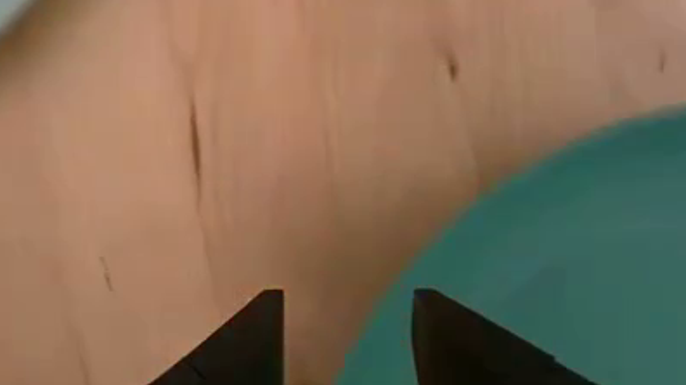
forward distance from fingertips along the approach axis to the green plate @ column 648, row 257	68 mm
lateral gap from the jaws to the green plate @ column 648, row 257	right 104 mm
